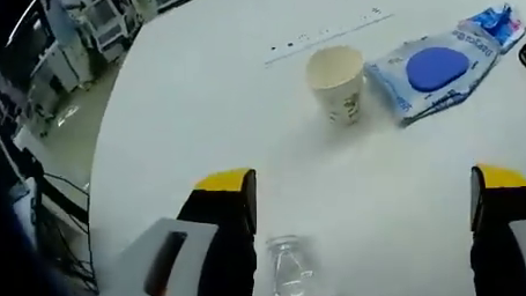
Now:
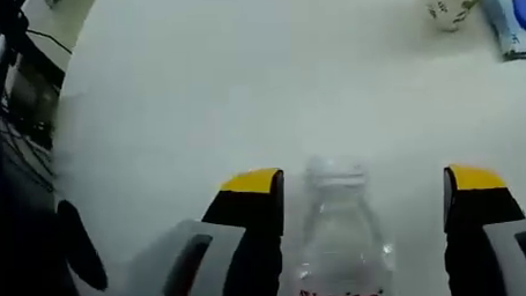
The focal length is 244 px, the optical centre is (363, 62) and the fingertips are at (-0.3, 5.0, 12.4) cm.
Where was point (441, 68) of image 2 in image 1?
[349, 154]
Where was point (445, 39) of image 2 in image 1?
[351, 129]
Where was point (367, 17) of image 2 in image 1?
[288, 136]
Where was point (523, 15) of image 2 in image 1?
[414, 81]
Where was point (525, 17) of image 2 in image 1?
[416, 82]
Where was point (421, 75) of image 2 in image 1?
[335, 164]
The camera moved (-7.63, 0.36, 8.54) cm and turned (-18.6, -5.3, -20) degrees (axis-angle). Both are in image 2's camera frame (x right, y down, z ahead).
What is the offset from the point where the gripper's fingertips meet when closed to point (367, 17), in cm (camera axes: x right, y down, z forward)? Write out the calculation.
In image 1: (288, 136)
Lens distortion: too large to triangulate
Depth ≈ 22.0 cm
Right of the camera = (x - centre x) × depth / focal length = (367 - 363) × 22.0 / 244 = 0.4 cm
Down from the camera = (y - centre y) × depth / focal length = (17 - 62) × 22.0 / 244 = -4.1 cm
Offset = (right, down, depth) - fingertips = (0.4, -4.1, 22.0) - (-0.3, 5.0, 12.4) = (0.7, -9.1, 9.6) cm
Between the fingers? no
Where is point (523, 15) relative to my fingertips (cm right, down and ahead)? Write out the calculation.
In image 1: (414, 81)
Lens distortion: too large to triangulate
Depth ≈ 23.2 cm
Right of the camera ≈ 18.2 cm
Down from the camera ≈ -5.4 cm
Offset = (right, down, depth) - fingertips = (18.2, -5.4, 23.2) - (-0.3, 5.0, 12.4) = (18.5, -10.4, 10.8) cm
Between the fingers? no
